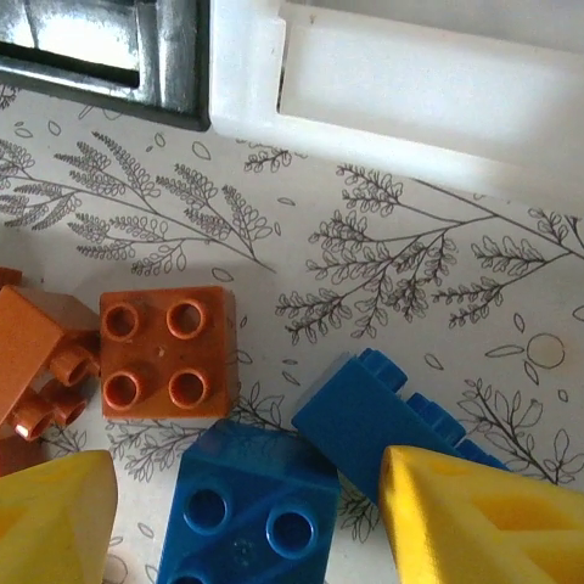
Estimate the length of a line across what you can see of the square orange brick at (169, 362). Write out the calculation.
Actual size ≈ 3.1 cm
Edge pixels: (169, 288), (169, 419)
Apparent size = 419 - 288 = 131 px
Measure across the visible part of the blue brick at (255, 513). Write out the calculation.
Actual size ≈ 3.0 cm
Edge pixels: (173, 498), (334, 529)
Apparent size = √((334 - 173)² + (529 - 498)²) = 164 px
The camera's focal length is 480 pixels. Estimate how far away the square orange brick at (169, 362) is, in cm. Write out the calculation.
Distance = focal length · actual size / apparent size = 480 · 3.1 / 131 = 11.4 cm
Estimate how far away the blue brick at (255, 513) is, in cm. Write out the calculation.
Distance = focal length · actual size / apparent size = 480 · 3.0 / 164 = 8.8 cm
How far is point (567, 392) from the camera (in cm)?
11.9
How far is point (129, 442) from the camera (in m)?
0.134
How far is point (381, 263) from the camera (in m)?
0.128
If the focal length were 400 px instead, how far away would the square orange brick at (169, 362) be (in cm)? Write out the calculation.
Distance = focal length · actual size / apparent size = 400 · 3.1 / 131 = 9.5 cm
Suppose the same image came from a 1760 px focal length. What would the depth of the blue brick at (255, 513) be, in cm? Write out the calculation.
Distance = focal length · actual size / apparent size = 1760 · 3.0 / 164 = 32.2 cm
